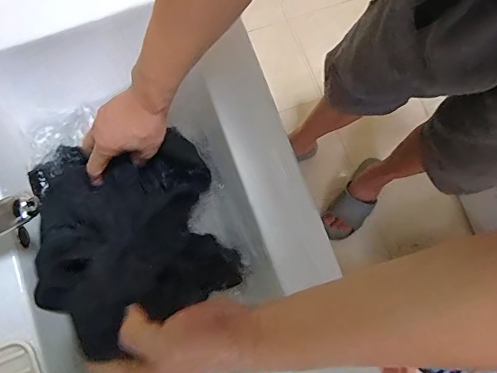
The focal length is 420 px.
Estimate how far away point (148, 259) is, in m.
0.491
